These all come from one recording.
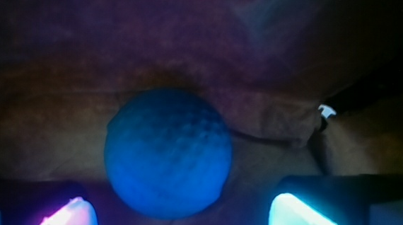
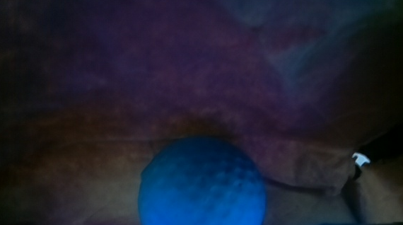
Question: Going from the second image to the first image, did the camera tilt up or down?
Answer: Down

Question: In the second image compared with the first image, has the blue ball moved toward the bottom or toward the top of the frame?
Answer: Toward the bottom

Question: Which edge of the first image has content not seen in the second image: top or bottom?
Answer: Bottom

